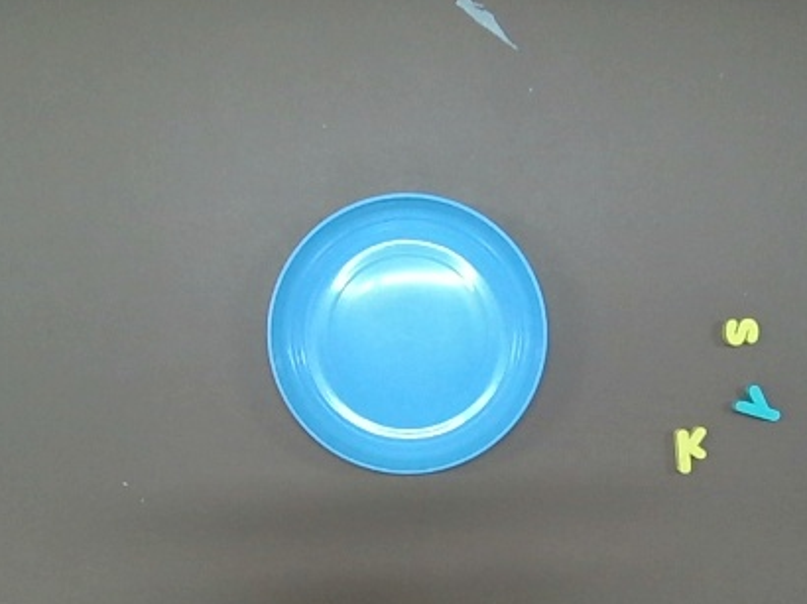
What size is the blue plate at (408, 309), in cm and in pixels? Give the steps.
Real size ≈ 19.8 cm
Edge pixels: (407, 193), (407, 473)
Apparent size = 473 − 193 = 280 px
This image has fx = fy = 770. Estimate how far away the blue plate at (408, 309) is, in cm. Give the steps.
Distance = focal length × real size ÷ apparent size = 770 × 19.8 ÷ 280 = 54.5 cm
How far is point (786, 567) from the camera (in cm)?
58.2
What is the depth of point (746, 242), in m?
0.558
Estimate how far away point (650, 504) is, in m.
0.577
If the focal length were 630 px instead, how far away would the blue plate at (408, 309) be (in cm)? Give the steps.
Distance = focal length × real size ÷ apparent size = 630 × 19.8 ÷ 280 = 44.5 cm
